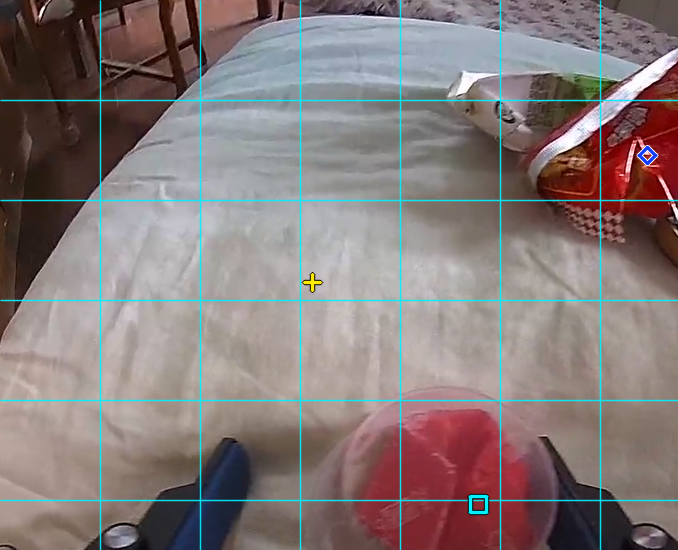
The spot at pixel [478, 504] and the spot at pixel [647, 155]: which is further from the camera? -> Probably the spot at pixel [647, 155].
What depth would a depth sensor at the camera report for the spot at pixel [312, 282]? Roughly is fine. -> 6 inches.
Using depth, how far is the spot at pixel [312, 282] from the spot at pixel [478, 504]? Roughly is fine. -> ~4 inches
